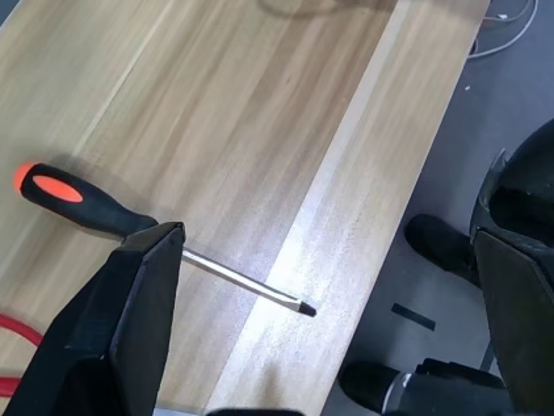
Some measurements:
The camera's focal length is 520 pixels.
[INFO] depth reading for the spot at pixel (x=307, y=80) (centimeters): 31.2
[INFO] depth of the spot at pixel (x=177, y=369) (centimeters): 26.5
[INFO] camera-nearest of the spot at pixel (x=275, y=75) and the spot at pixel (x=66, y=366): spot at pixel (x=66, y=366)
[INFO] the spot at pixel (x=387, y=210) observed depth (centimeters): 28.0
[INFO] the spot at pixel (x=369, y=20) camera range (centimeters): 32.2
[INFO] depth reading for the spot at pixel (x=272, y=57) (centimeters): 32.0
